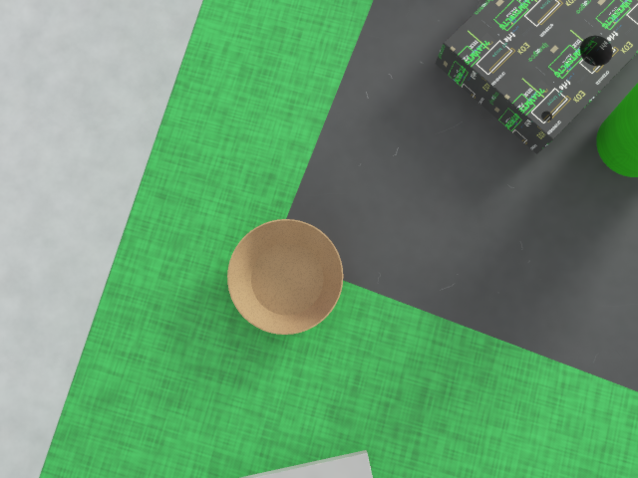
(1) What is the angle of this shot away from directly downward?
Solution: Approximately 10°
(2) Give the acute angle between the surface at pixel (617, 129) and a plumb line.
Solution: Approximately 7°
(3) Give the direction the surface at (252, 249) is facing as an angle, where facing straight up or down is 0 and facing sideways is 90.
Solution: Approximately 56°
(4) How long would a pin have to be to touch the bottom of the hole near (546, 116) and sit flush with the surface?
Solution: Approximately 0.4cm
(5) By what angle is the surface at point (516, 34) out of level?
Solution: Approximately 0°
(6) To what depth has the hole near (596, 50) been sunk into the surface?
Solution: Approximately 2.8cm
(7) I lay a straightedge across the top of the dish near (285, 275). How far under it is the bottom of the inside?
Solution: Approximately 2.3cm
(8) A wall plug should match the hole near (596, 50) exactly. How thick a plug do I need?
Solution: Approximately 2.5cm
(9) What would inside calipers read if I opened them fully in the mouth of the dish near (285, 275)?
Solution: Approximately 8.4cm
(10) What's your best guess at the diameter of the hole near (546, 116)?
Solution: Approximately 0.8cm
